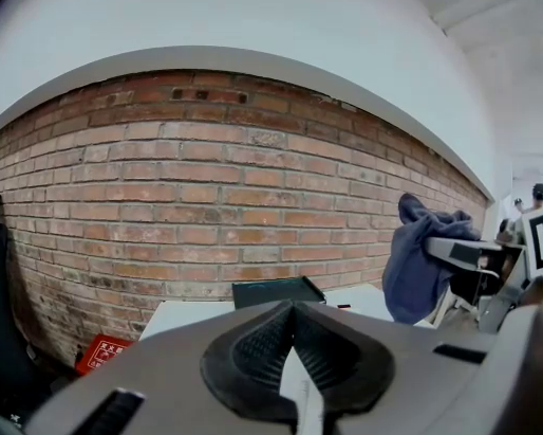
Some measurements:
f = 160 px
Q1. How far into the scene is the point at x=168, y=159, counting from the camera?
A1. 40.7 cm.

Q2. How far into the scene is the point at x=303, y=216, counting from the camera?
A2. 50.0 cm.

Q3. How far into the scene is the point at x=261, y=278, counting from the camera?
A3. 50.0 cm.

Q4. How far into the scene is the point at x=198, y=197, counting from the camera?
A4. 43.6 cm.

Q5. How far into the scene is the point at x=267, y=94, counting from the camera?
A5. 42.9 cm.

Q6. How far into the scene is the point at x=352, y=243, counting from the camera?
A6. 55.3 cm.

